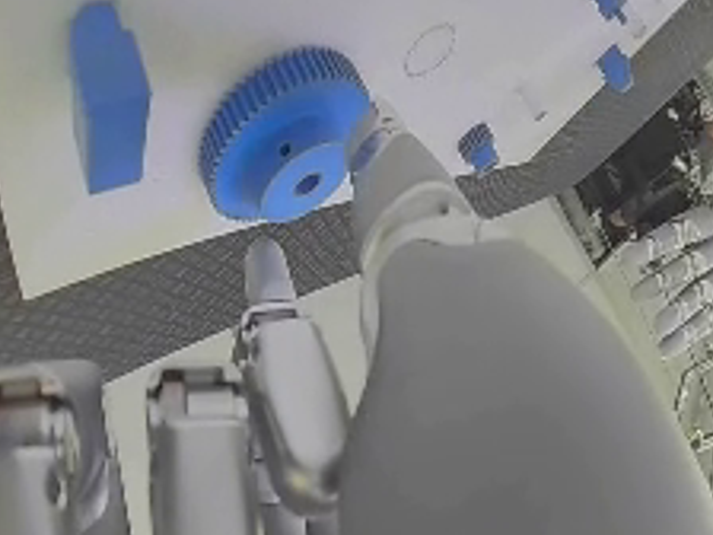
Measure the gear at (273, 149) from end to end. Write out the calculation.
Real size ≈ 5.5 cm
Edges: (217, 206), (354, 68)
Apparent size = √((354 - 217)² + (206 - 68)²) = 194 px
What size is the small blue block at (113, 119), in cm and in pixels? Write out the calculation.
Real size ≈ 3.3 cm
Edges: (101, 0), (121, 187)
Apparent size = √((121 - 101)² + (187 - 0)²) = 188 px
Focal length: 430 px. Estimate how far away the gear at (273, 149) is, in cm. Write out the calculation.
Distance from the camera = focal length × real size / apparent size = 430 × 5.5 / 194 = 12.2 cm
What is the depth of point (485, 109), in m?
0.24
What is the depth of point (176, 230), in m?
0.16
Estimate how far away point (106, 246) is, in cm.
14.0
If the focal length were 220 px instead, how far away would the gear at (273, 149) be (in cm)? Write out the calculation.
Distance from the camera = focal length × real size / apparent size = 220 × 5.5 / 194 = 6.2 cm
